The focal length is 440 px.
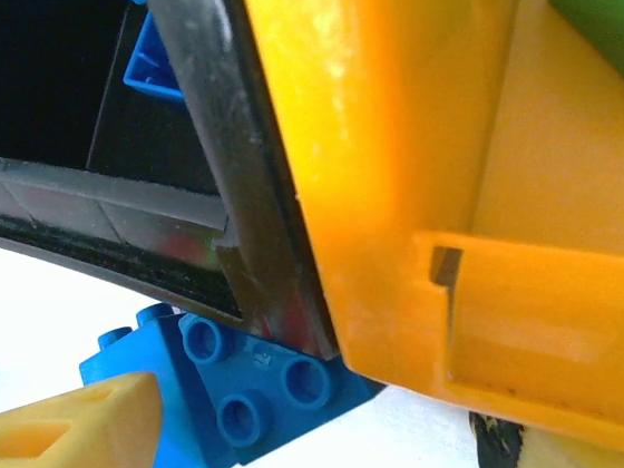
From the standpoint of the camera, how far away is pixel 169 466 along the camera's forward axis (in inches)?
3.81

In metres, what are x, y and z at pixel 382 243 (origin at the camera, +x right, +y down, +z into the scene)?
(0.008, 0.001, 0.050)

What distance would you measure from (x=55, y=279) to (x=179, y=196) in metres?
0.13

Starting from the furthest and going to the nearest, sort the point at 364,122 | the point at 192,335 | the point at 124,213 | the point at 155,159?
the point at 155,159 > the point at 192,335 > the point at 124,213 > the point at 364,122

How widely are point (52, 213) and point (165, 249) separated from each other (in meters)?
0.03

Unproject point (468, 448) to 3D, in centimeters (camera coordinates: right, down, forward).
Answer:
(3.6, 4.9, 10.1)

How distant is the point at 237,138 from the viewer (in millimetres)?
50

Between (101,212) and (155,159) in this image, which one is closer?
(101,212)

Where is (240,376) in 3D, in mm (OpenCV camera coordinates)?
(-16, 31, 94)

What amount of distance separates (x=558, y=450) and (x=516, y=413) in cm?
1.5

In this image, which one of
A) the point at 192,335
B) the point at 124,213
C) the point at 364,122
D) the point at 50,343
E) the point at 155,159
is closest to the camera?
the point at 364,122

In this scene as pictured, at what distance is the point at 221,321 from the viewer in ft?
0.25

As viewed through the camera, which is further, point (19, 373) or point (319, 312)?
point (19, 373)

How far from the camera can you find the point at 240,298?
0.07 m

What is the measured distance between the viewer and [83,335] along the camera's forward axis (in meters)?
0.16

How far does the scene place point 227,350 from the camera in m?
0.09

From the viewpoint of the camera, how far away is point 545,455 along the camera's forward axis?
0.213 feet

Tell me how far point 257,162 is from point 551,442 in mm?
58

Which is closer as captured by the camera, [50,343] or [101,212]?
[101,212]

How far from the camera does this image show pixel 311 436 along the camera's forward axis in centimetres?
11.8

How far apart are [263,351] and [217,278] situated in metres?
0.03

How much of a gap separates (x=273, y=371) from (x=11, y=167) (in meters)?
0.07

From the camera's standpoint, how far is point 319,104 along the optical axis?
43mm
